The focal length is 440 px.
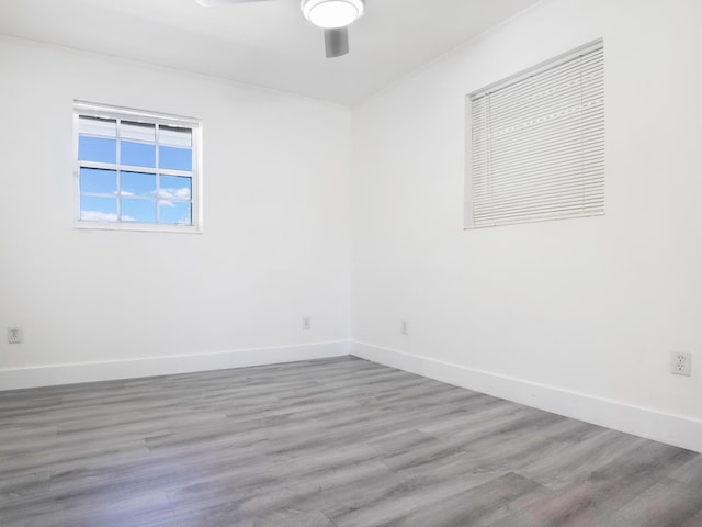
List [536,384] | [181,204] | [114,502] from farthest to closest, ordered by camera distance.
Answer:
1. [181,204]
2. [536,384]
3. [114,502]

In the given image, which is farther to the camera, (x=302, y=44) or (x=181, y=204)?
(x=181, y=204)

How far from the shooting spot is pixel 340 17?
251cm

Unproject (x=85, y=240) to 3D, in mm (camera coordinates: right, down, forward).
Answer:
(-2025, -171, 3373)

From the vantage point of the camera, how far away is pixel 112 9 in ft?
9.20

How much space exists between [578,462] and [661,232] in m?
1.17

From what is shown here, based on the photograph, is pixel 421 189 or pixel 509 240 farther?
pixel 421 189

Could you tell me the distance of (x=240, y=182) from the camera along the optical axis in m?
3.99

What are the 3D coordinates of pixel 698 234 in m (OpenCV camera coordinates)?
(1.59, -0.13, 2.03)

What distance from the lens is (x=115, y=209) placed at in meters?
3.57

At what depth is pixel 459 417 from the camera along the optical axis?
2527 millimetres

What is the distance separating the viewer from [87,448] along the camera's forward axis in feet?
6.82

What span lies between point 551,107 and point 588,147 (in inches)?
15.5

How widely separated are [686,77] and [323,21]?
6.13ft

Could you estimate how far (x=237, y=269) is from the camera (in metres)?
3.96

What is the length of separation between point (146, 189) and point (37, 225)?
82 cm

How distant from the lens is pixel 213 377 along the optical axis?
11.6 feet

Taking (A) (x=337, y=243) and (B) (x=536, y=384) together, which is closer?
(B) (x=536, y=384)

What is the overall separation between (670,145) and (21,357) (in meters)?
4.21

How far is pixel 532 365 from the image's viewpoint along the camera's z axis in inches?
108

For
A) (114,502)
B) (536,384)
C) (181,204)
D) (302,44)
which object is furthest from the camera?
(181,204)

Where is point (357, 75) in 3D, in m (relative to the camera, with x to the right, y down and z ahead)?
(0.05, -1.62, 3.82)

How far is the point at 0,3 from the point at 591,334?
4.04 meters
